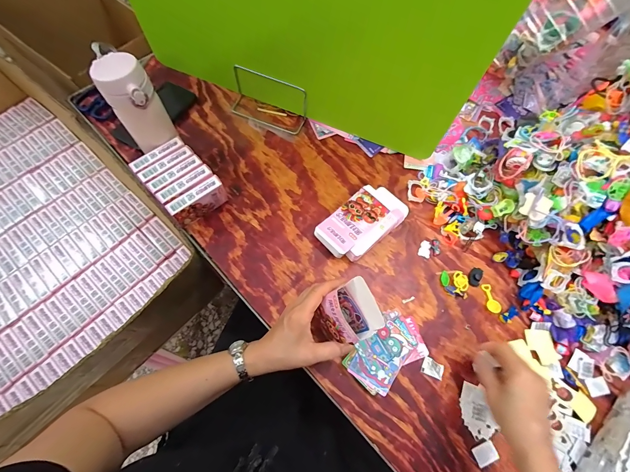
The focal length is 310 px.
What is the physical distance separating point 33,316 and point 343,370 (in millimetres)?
595

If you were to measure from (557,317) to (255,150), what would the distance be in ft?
1.936

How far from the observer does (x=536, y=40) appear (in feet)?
1.900

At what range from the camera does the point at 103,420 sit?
0.336m

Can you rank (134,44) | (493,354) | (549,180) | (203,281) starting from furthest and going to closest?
(134,44)
(203,281)
(549,180)
(493,354)

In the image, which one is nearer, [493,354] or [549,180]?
[493,354]

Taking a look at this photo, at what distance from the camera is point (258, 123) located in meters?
0.622

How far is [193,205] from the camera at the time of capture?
491mm

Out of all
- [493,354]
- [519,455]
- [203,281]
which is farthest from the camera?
[203,281]

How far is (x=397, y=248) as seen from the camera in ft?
1.763

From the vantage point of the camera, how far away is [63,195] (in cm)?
68.6

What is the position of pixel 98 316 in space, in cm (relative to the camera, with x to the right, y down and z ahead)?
(-41.3, 15.4, 58.5)

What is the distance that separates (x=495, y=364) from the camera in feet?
1.344

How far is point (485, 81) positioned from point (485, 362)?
0.603 meters

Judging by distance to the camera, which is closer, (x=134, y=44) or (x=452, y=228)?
(x=452, y=228)

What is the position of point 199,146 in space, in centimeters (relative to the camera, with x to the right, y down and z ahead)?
(-22.3, -17.2, 59.1)

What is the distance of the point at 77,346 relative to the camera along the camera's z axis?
57.5cm

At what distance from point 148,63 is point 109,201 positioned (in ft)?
1.008

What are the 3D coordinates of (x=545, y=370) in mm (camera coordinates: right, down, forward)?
(352, 205, 469)

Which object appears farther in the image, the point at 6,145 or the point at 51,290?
the point at 6,145

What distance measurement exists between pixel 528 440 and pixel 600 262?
0.311 meters

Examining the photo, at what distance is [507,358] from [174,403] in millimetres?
414

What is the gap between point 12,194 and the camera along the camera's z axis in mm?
697
